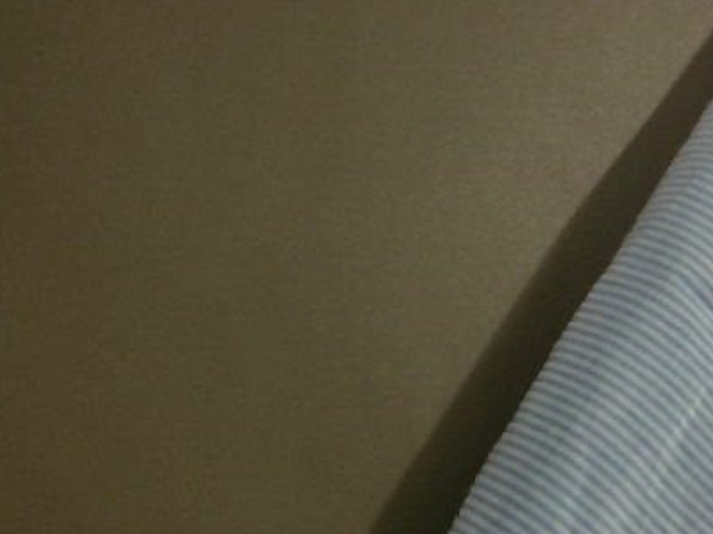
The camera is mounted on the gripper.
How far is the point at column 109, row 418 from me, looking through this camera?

0.149 m

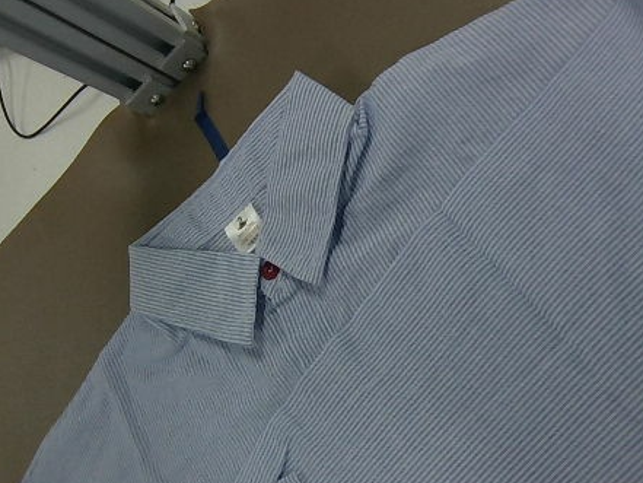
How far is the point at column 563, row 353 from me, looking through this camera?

0.297 m

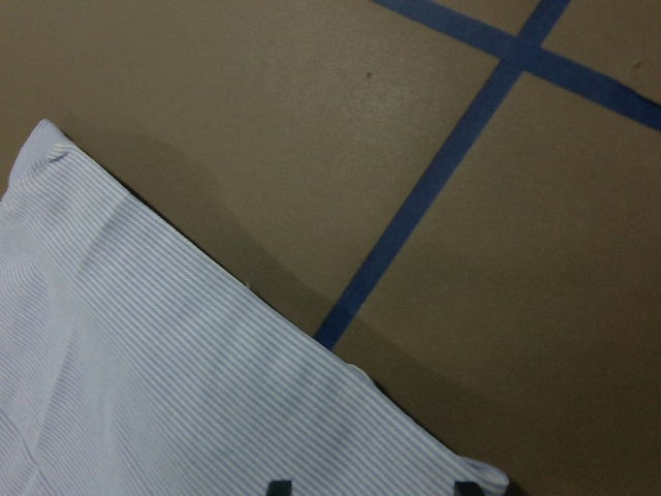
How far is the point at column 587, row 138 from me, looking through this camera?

0.169 m

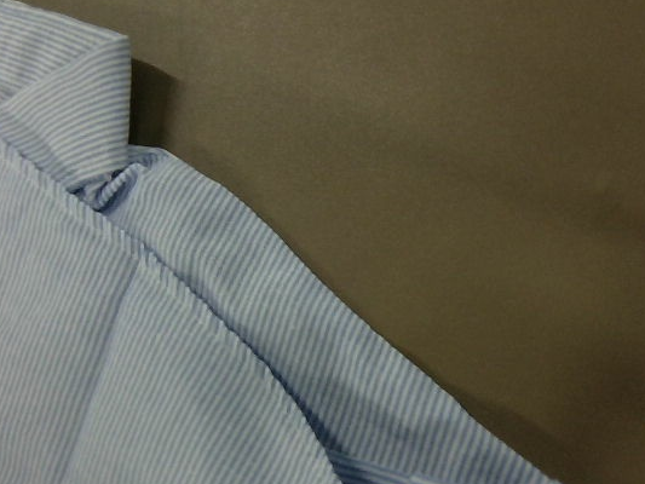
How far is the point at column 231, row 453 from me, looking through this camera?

0.180 m

